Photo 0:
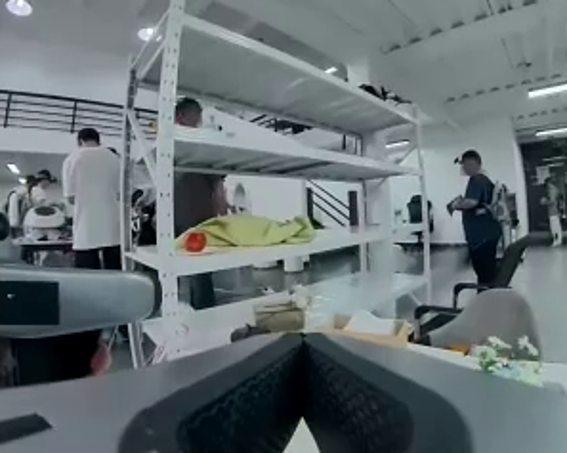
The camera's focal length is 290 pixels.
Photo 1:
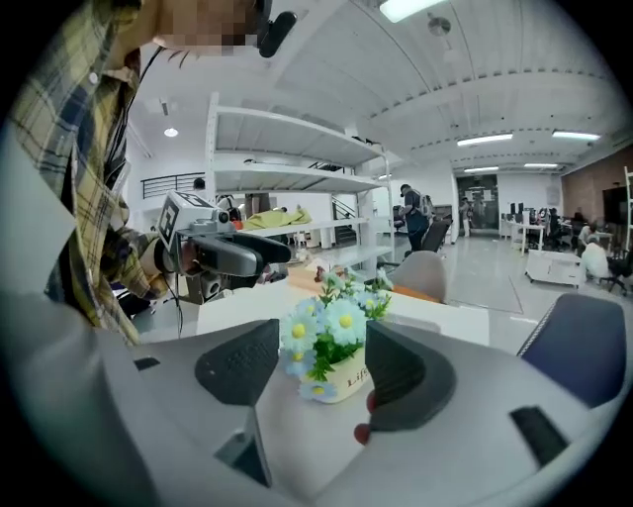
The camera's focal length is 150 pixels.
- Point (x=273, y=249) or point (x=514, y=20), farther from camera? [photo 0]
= point (x=514, y=20)
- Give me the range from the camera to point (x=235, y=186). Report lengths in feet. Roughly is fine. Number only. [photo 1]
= 4
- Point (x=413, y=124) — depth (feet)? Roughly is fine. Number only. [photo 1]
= 8
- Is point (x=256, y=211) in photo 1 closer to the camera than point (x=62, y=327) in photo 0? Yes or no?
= no
